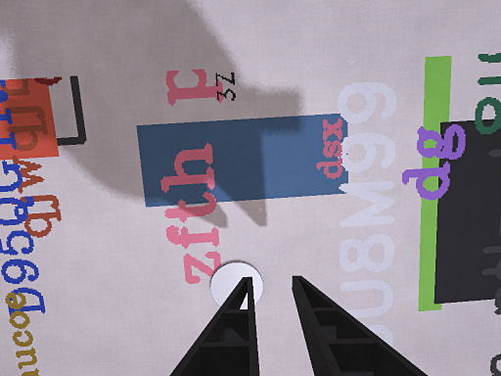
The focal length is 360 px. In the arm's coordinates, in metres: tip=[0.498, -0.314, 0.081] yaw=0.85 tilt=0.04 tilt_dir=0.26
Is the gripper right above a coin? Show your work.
Coin: pixel (231, 277)
Spot straight below the gripper: (263, 248)
Offset right in the picture: about -0.016 m
Offset up in the picture: about -0.013 m
Picture right, in the arm's axes = (cos(yaw), sin(yaw)) = (cos(0.85), sin(0.85)) = (0.660, 0.751)
Picture up, in the arm's axes = (-sin(yaw), cos(yaw)) = (-0.751, 0.660)
Move = offset right * picture right + offset up * picture up = -0.016 * (0.660, 0.751) + (-0.013) * (-0.751, 0.660) = (-0.001, -0.021) m
Goal = tip + move = (0.498, -0.314) + (-0.001, -0.021) = (0.497, -0.335) m
Distance to move = sqrt((-0.001)^2 + (-0.021)^2) = 0.021 m
Lined up (within 0.02 m)? 0.021 >= 0.02, so no
